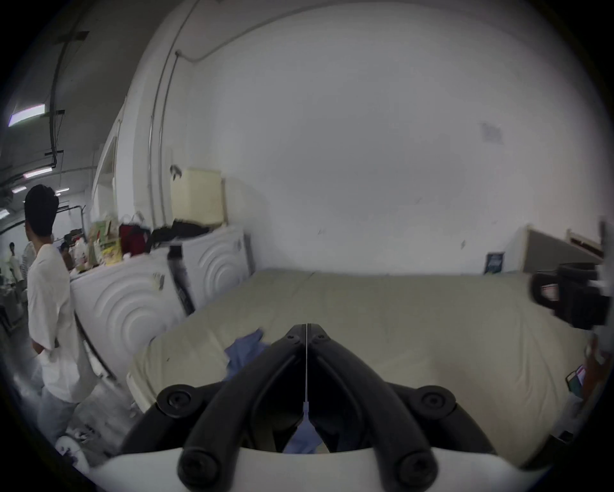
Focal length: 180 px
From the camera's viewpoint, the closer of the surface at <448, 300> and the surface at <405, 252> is the surface at <448, 300>.
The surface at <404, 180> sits 97 cm from the camera.
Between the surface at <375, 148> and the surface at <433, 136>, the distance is 40 cm.
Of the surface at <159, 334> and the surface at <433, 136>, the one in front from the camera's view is the surface at <159, 334>.
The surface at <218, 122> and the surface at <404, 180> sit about 163 cm from each other.
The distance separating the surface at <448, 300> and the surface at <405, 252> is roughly 49 cm.
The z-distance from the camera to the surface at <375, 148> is 98 cm.
